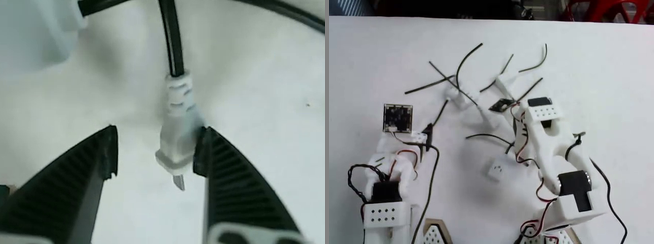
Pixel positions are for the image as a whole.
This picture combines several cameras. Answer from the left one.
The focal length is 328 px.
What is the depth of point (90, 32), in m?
0.12
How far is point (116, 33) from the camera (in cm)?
11.9
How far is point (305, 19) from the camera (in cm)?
10.3
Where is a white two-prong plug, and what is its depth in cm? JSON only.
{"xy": [177, 141], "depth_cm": 13.4}
